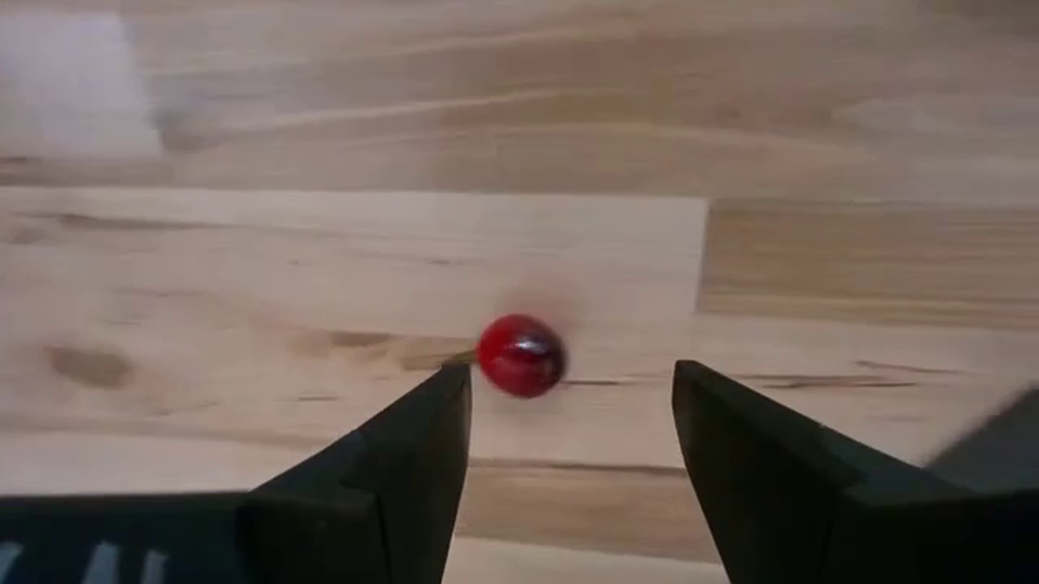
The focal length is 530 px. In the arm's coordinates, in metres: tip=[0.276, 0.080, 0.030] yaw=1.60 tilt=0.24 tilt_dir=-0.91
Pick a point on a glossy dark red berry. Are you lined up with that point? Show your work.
Glossy dark red berry: pixel (520, 354)
Where the gripper would land: (597, 291)
Offset right in the picture ~ -0.017 m
Offset up in the picture ~ -0.010 m
Picture right, in the arm's axes = (cos(yaw), sin(yaw)) = (cos(1.60), sin(1.60)) = (-0.029, 1.000)
Picture up, in the arm's axes = (-sin(yaw), cos(yaw)) = (-1.000, -0.029)
Move = offset right * picture right + offset up * picture up = -0.017 * (-0.029, 1.000) + (-0.010) * (-1.000, -0.029) = (0.010, -0.017) m
Goal = tip + move = (0.276, 0.080) + (0.010, -0.017) = (0.286, 0.063) m
Distance to move = sqrt(0.010**2 + (-0.017)**2) = 0.01972 m
Lined up (within 0.02 m)? 0.01972 < 0.02, so yes
